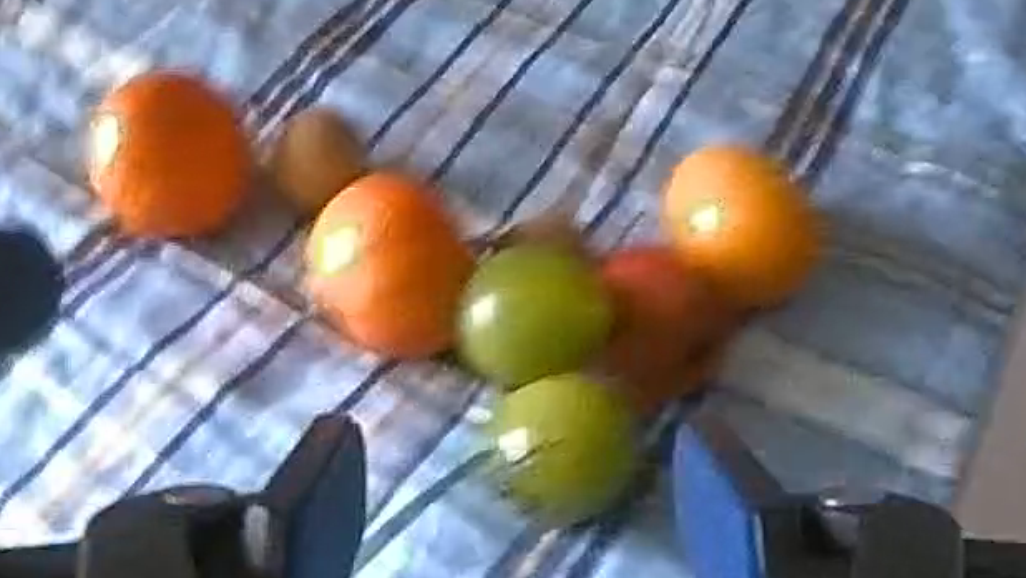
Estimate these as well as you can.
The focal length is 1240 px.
How wide must the gripper open to fit around the green fruit @ (532, 316)? (in millimetres) Number only.
30
How wide must the gripper open to fit around the orange @ (163, 145)? (in millimetres) Number only.
38
what's the real distance the red fruit @ (669, 324) to the orange @ (163, 145)
(in millimetres) Number only.
120
